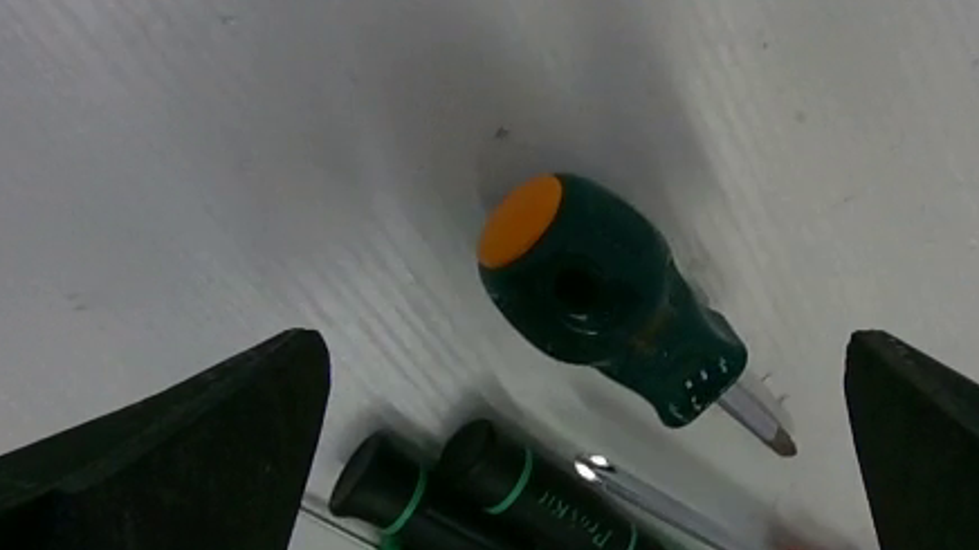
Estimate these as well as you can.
depth to the stubby green screwdriver at <607, 295>:
6.4 in
